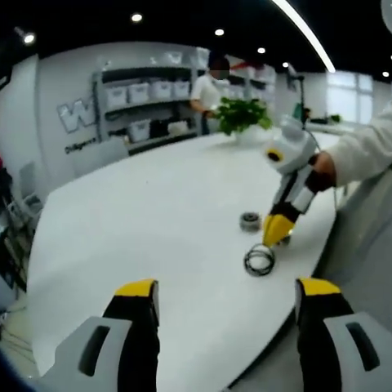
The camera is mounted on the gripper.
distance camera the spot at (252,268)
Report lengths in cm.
22.7cm.
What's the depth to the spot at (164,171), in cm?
70.2cm.
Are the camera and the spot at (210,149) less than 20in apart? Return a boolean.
False
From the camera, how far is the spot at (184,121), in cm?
267.7cm.
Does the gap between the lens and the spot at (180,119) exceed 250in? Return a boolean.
False
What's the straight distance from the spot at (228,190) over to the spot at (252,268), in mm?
278mm.
